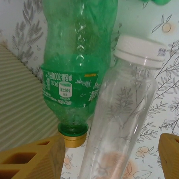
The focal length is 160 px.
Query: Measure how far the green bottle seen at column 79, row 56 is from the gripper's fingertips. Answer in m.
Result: About 0.067 metres straight-line.
